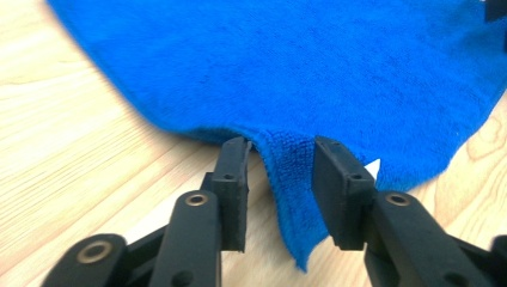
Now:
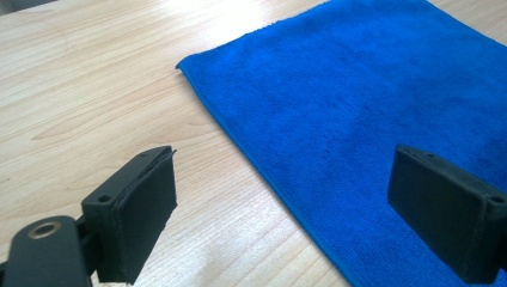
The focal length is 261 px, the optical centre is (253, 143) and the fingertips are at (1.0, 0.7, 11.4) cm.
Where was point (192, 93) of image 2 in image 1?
[62, 27]
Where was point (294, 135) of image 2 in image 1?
[172, 60]
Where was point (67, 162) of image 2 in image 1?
out of view
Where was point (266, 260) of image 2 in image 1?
[138, 197]
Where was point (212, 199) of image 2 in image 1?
[78, 140]
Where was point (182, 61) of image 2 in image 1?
out of view
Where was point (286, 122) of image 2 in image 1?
[165, 47]
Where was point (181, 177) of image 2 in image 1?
[40, 120]
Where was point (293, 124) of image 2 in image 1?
[173, 49]
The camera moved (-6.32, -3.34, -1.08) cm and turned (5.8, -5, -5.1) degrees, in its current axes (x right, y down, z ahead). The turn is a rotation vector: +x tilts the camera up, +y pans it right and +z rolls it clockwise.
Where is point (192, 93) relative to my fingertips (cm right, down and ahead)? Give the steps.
In image 1: (62, 27)
Lens distortion: small
Without the rotation = (62, 27) rotated by (-5.8, 5, 5.1) degrees = (110, 49)
Disparity in x = 110 − 192 = -82 px
Pixels from centre = 110 − 253 = -143 px
Depth = (focal length × move right − pixels from centre × move ahead) / disparity = (261 × (-6.32) − (-143) × (-1.08)) / (-82) = (-1649.52 − 154.44) / (-82) = -1803.96 / (-82) = 22.0 cm
Right of the camera = (x − centre x) × depth / focal length = (192 − 253) × 22.0 / 261 = -5.1 cm
Down from the camera = (y − centre y) × depth / focal length = (93 − 143) × 22.0 / 261 = -4.2 cm
Offset = (right, down, depth) − fingertips = (-5.1, -4.2, 22.0) − (1.0, 0.7, 11.4) = (-6.1, -4.9, 10.6) cm
Between the fingers? no
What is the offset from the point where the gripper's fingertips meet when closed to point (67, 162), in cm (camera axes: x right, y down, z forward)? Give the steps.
In image 1: out of view, so can't triangulate
Estimated depth ≈ 18.3 cm
Right of the camera ≈ -13.2 cm
Down from the camera ≈ 1.3 cm
Offset = (right, down, depth) − fingertips = (-13.2, 1.3, 18.3) − (1.0, 0.7, 11.4) = (-14.2, 0.6, 6.9) cm
Between the fingers? no
